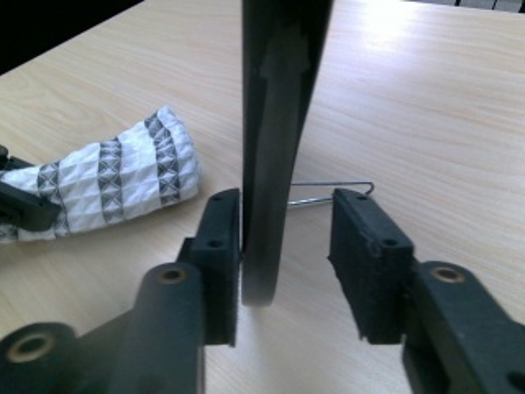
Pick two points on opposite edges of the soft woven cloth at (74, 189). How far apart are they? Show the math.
Physical size ~ 5.0 cm
Edges: (63, 158), (89, 229)
Size in the image = sqrt((89 - 63)**2 + (229 - 158)**2) = 76 px
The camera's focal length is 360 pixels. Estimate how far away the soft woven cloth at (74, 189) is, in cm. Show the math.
Distance = focal length * physical size / size in the image = 360 * 5.0 / 76 = 23.7 cm
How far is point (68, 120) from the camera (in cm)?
35.7
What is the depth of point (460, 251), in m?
0.199
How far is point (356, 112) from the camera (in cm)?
29.6
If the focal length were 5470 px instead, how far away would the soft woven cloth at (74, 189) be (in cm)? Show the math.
Distance = focal length * physical size / size in the image = 5470 * 5.0 / 76 = 359.9 cm
